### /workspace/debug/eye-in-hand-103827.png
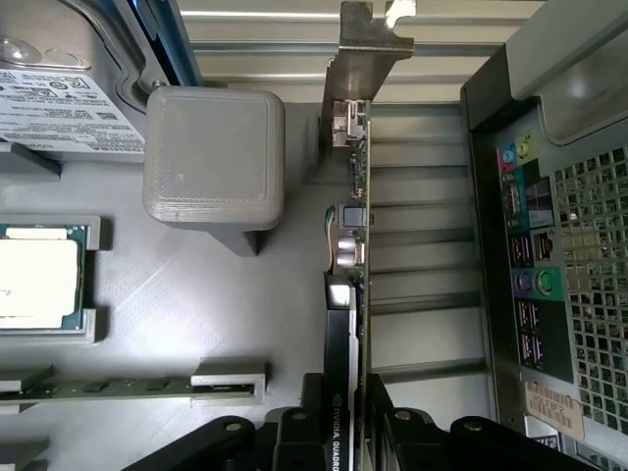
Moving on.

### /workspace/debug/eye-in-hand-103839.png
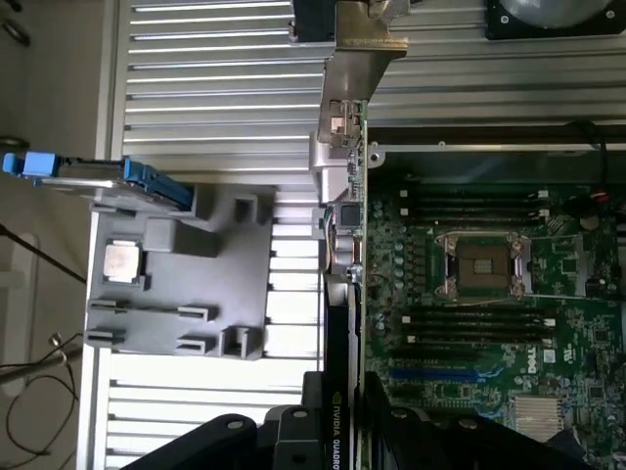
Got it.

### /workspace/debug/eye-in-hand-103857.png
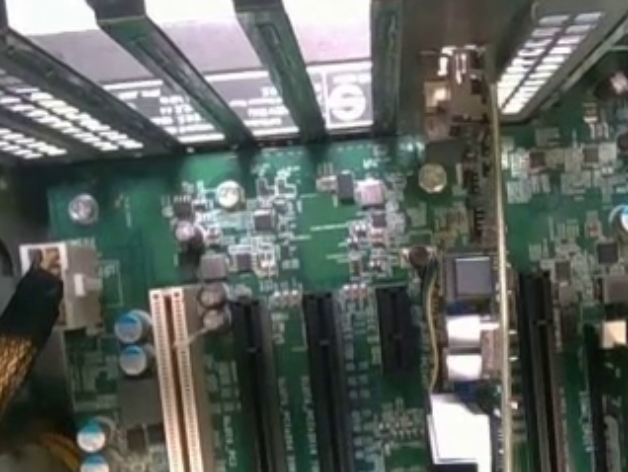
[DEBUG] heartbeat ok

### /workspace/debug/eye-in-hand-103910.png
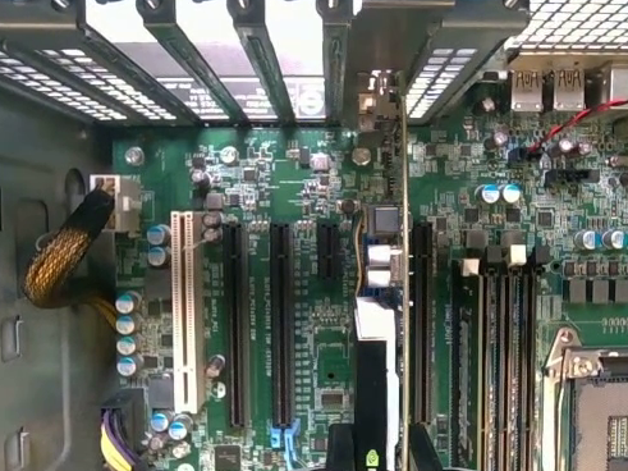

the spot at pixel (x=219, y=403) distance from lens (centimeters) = 22.7
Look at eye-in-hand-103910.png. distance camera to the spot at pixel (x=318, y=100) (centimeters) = 18.9
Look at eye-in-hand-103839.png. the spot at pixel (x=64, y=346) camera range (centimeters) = 66.2
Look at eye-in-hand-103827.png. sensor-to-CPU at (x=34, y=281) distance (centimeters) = 18.7
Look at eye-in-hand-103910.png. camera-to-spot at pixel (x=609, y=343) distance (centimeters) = 22.1
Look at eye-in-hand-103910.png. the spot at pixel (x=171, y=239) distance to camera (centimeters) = 22.4
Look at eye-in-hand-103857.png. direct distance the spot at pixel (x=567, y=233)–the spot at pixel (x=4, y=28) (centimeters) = 15.7
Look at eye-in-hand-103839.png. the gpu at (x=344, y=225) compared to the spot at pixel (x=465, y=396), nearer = gpu at (x=344, y=225)
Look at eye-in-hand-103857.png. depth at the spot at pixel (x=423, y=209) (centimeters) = 22.6
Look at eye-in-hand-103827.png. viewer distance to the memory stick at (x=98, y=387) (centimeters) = 18.7
